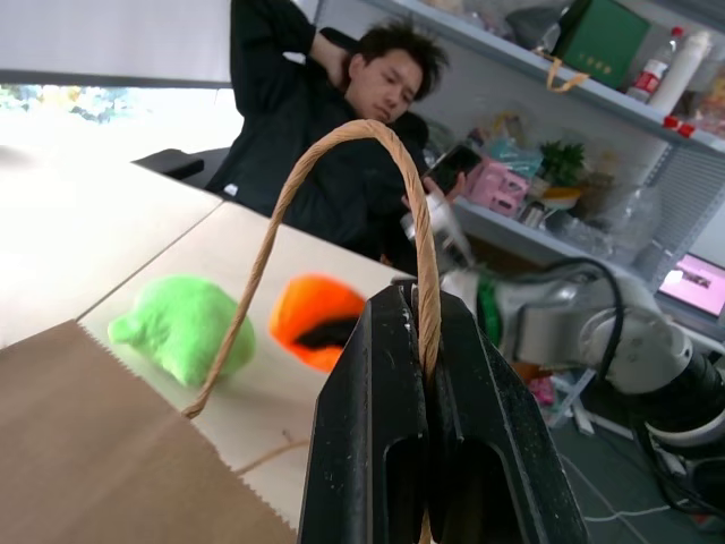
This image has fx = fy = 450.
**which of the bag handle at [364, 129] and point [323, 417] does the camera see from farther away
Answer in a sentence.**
My answer is the bag handle at [364, 129].

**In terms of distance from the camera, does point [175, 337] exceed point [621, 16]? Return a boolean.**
False

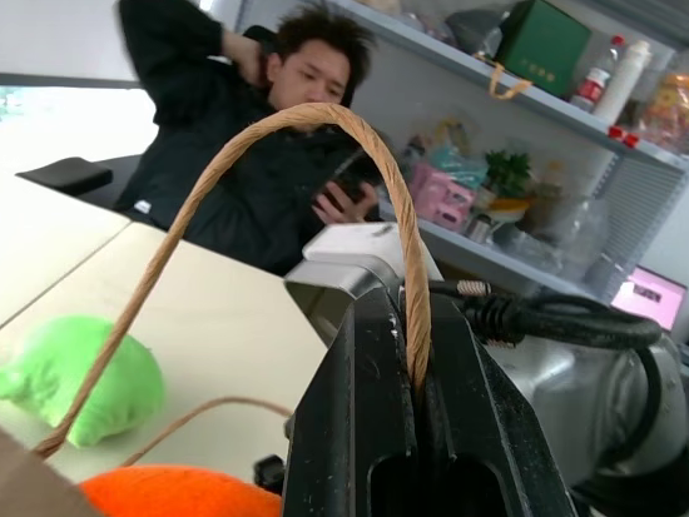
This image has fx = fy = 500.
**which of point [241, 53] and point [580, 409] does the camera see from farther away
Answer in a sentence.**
My answer is point [241, 53].

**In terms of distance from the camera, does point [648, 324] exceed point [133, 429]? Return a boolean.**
False

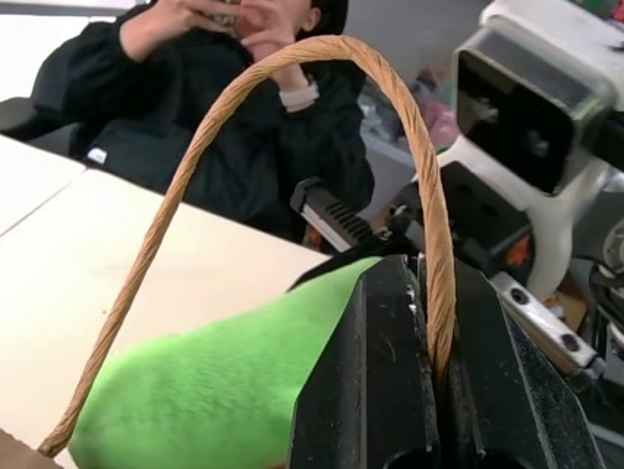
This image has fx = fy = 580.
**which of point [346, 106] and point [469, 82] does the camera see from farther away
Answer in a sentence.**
My answer is point [346, 106].

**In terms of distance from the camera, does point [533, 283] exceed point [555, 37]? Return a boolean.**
True

